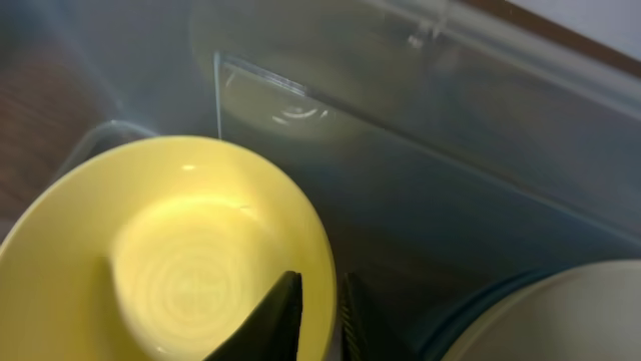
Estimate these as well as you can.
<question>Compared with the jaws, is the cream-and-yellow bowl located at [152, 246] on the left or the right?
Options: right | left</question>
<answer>left</answer>
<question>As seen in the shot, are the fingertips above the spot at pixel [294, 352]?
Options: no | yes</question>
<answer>yes</answer>
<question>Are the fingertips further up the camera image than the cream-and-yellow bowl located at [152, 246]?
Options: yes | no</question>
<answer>no</answer>
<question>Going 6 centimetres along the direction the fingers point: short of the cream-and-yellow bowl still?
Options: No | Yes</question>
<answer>No</answer>
